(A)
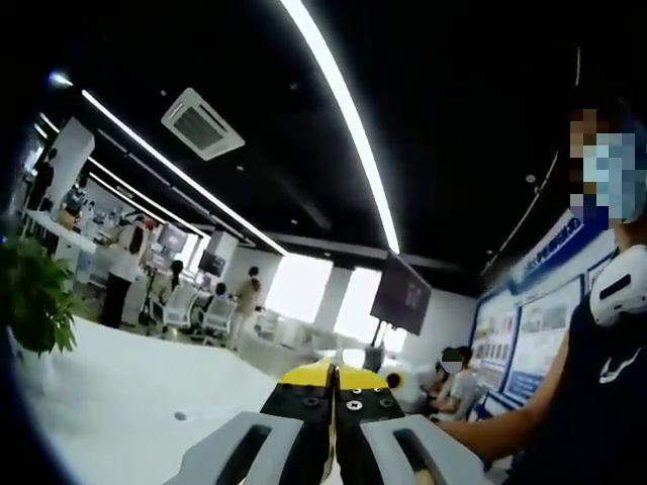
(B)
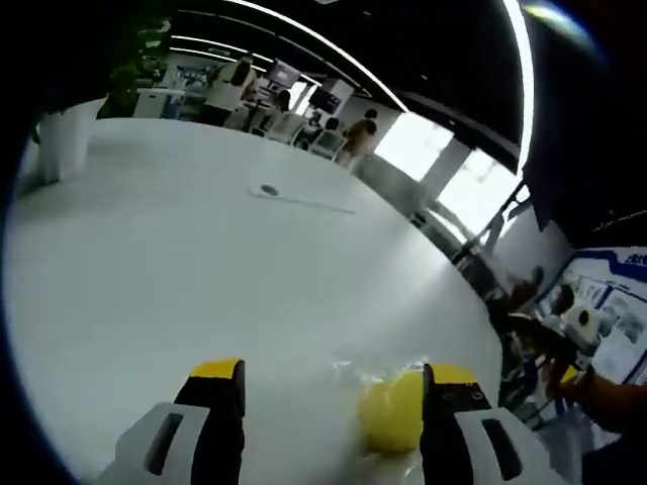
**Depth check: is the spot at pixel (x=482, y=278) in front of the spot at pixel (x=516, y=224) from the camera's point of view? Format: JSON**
{"answer": true}

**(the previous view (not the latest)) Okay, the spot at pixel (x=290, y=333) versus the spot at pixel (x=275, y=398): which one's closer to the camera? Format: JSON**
{"answer": "spot at pixel (x=275, y=398)"}

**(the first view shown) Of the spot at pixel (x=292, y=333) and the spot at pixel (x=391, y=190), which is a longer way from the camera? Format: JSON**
{"answer": "spot at pixel (x=292, y=333)"}

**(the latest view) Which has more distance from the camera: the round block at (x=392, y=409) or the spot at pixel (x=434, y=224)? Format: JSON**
{"answer": "spot at pixel (x=434, y=224)"}

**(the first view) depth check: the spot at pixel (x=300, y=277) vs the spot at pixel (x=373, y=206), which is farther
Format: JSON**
{"answer": "spot at pixel (x=300, y=277)"}

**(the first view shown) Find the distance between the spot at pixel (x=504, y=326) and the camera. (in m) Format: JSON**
{"answer_m": 2.09}

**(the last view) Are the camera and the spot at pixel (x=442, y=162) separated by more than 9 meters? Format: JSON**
{"answer": false}

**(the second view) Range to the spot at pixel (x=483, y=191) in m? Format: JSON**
{"answer_m": 3.44}

